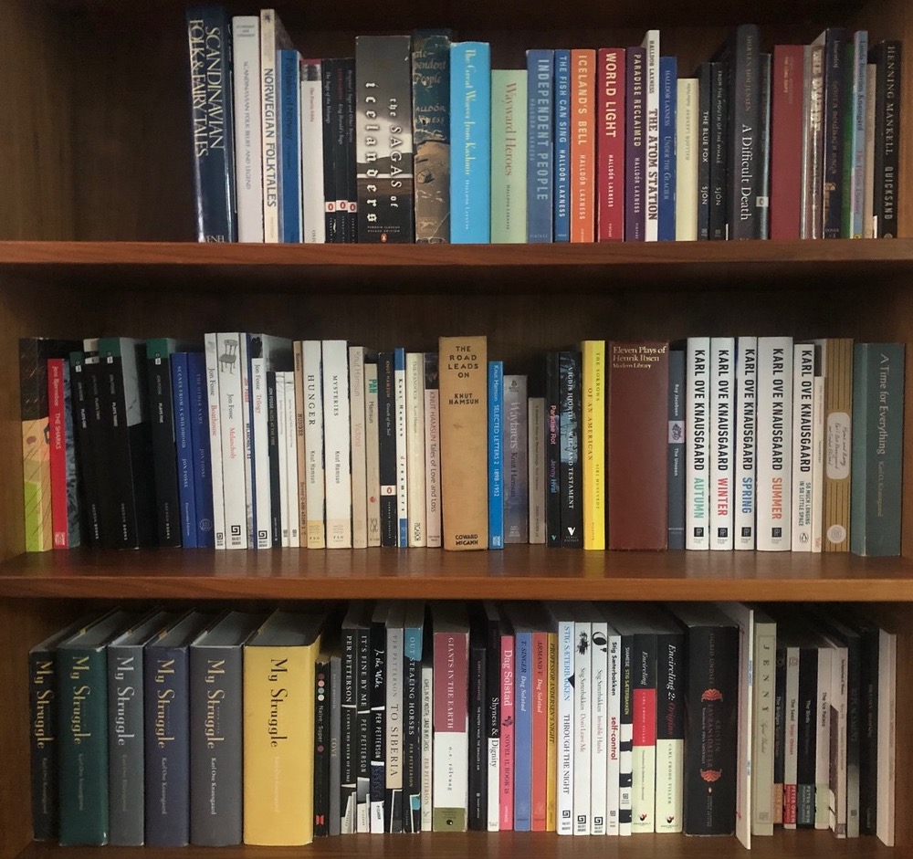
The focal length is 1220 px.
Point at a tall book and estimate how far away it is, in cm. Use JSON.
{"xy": [213, 122], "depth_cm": 118.0}
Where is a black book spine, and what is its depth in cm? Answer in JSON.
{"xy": [712, 730], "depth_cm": 122.4}
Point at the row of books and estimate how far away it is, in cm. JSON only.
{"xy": [462, 447], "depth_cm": 122.7}
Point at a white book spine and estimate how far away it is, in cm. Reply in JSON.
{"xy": [248, 126], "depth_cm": 118.7}
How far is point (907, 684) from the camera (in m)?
1.183
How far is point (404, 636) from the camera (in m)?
1.236
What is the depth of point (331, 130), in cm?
119.7
